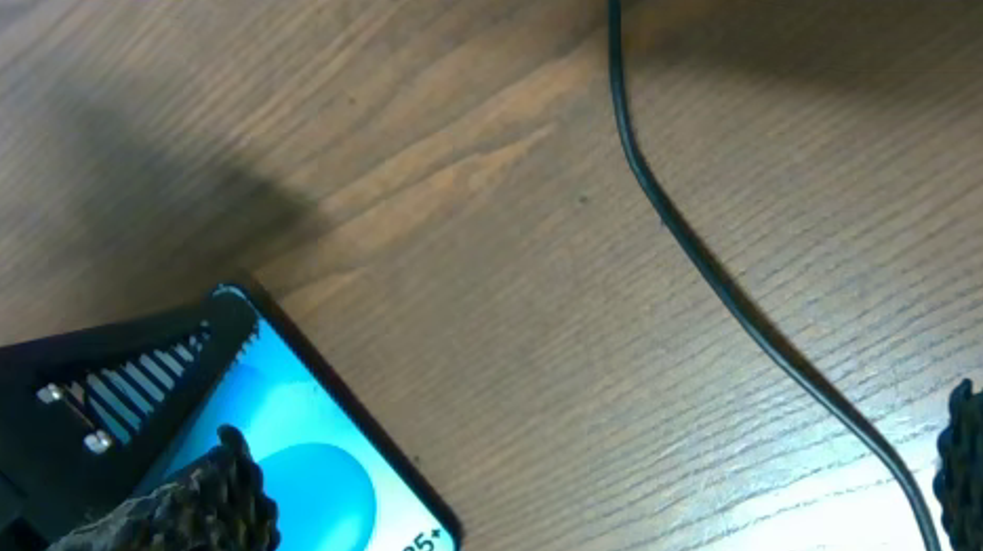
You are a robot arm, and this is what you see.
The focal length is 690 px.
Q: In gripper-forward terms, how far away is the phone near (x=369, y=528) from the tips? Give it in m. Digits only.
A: 0.135
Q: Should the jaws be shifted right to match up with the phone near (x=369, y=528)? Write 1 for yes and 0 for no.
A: 0
